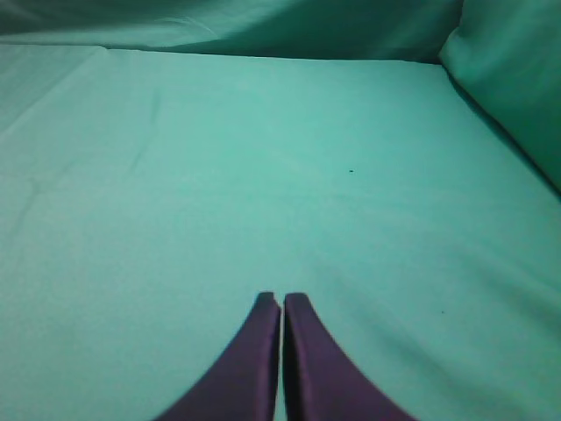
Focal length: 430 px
Q1. what's the gap in depth from the spot at pixel column 395, row 359 to the spot at pixel column 401, row 18
(Unit: cm) Digits only.
A1. 38.4

Q2. am i right that the spot at pixel column 130, row 153 is further from camera than the spot at pixel column 156, row 197
A2. yes

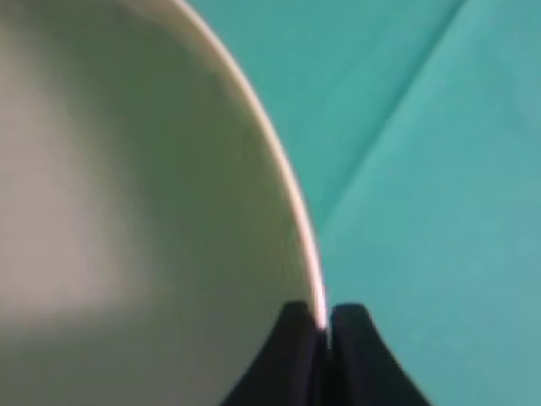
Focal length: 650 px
Q3. what's the gap in depth from the spot at pixel column 41, row 374 to the spot at pixel column 476, row 329
(Unit: cm) Digits only.
A3. 12.0

Q4. am i right that the spot at pixel column 336, row 250 is further from camera than the spot at pixel column 137, row 154
A4. yes

